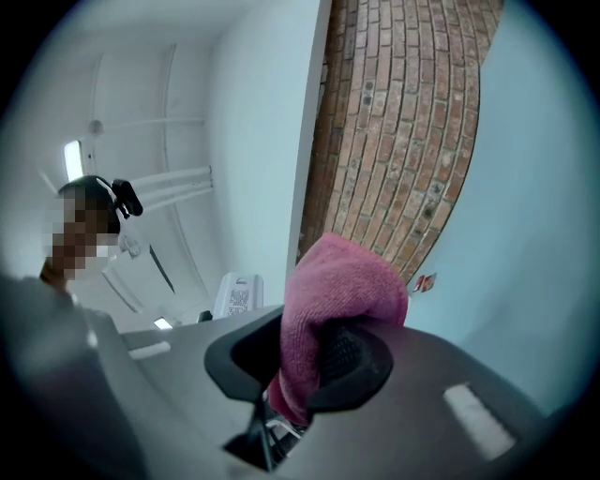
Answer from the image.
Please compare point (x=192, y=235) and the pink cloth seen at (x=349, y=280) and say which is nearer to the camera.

The pink cloth seen at (x=349, y=280)

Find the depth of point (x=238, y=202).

Around 114.0 cm

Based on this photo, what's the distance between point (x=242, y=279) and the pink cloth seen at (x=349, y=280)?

Around 11.7 cm

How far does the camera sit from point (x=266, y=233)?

Around 98.6 cm

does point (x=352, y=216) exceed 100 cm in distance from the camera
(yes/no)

No

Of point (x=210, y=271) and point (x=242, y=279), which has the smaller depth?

Point (x=242, y=279)

